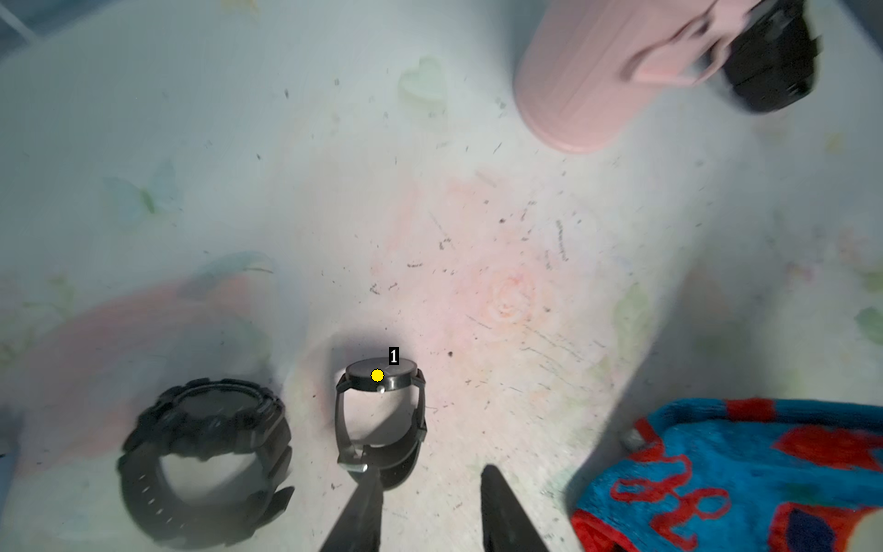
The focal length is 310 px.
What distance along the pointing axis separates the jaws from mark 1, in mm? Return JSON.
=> {"result_mm": 60}
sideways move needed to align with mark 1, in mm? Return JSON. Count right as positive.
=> {"right_mm": -28}
